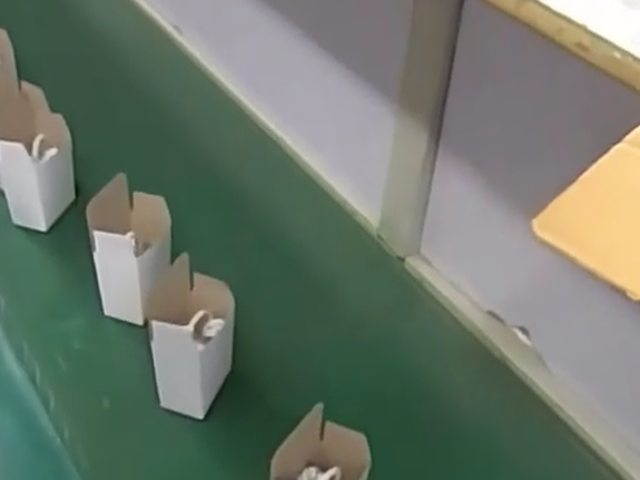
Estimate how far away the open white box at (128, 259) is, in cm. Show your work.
Edge pixels: (119, 173), (143, 325)
Physical size ≈ 14.9 cm
Size in pixels = √((143 - 119)² + (325 - 173)²) = 154 px
Focal length ≈ 860 px
Distance = focal length × physical size / size in pixels = 860 × 14.9 / 154 = 83.2 cm
